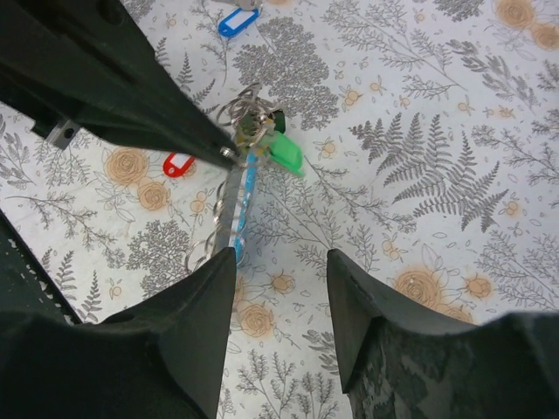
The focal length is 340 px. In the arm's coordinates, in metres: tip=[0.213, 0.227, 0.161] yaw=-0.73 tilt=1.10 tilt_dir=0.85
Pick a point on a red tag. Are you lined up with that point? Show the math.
Red tag: at (177, 164)
Where the gripper would land if lowered vertically: (285, 273)
Offset right in the picture ≈ -0.100 m
Offset up in the picture ≈ 0.100 m
Picture right, in the arm's axes = (cos(yaw), sin(yaw)) = (cos(-0.73), sin(-0.73)) = (0.745, -0.667)
Picture up, in the arm's axes = (-sin(yaw), cos(yaw)) = (0.667, 0.745)
Move = offset right × picture right + offset up × picture up = -0.100 × (0.745, -0.667) + 0.100 × (0.667, 0.745) = (-0.008, 0.141) m
Goal = tip + move = (0.213, 0.227) + (-0.008, 0.141) = (0.205, 0.368) m
Distance to move = √((-0.008)² + 0.141²) = 0.141 m
Lined up (within 0.02 m)? 0.141 ≥ 0.02, so no
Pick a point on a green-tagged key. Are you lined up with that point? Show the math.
Green-tagged key: at (284, 153)
Where the gripper would land if lowered vertically: (285, 273)
Offset right in the picture ≈ -0.001 m
Offset up in the picture ≈ 0.102 m
Picture right, in the arm's axes = (cos(yaw), sin(yaw)) = (cos(-0.73), sin(-0.73)) = (0.745, -0.667)
Picture up, in the arm's axes = (-sin(yaw), cos(yaw)) = (0.667, 0.745)
Move = offset right × picture right + offset up × picture up = -0.001 × (0.745, -0.667) + 0.102 × (0.667, 0.745) = (0.067, 0.077) m
Goal = tip + move = (0.213, 0.227) + (0.067, 0.077) = (0.280, 0.304) m
Distance to move = √(0.067² + 0.077²) = 0.102 m
Lined up (within 0.02 m)? 0.102 ≥ 0.02, so no
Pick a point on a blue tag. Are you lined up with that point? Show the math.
Blue tag: at (236, 21)
Where the gripper would land if lowered vertically: (285, 273)
Offset right in the picture ≈ -0.050 m
Offset up in the picture ≈ 0.252 m
Picture right, in the arm's axes = (cos(yaw), sin(yaw)) = (cos(-0.73), sin(-0.73)) = (0.745, -0.667)
Picture up, in the arm's axes = (-sin(yaw), cos(yaw)) = (0.667, 0.745)
Move = offset right × picture right + offset up × picture up = -0.050 × (0.745, -0.667) + 0.252 × (0.667, 0.745) = (0.131, 0.221) m
Goal = tip + move = (0.213, 0.227) + (0.131, 0.221) = (0.344, 0.448) m
Distance to move = √(0.131² + 0.221²) = 0.257 m
Lined up (within 0.02 m)? 0.257 ≥ 0.02, so no
